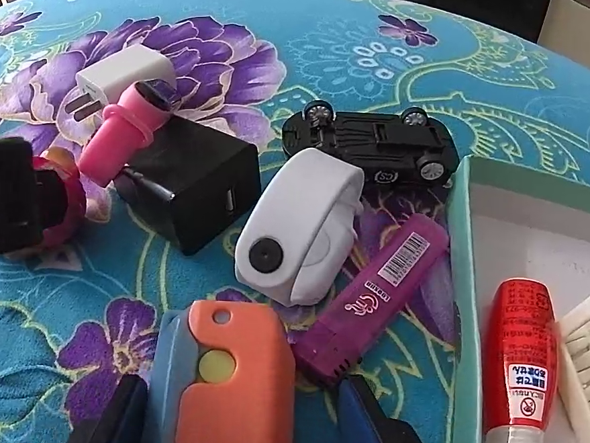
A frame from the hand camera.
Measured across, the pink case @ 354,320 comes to 1.9 cm.
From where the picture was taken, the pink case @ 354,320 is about 12.8 cm away.
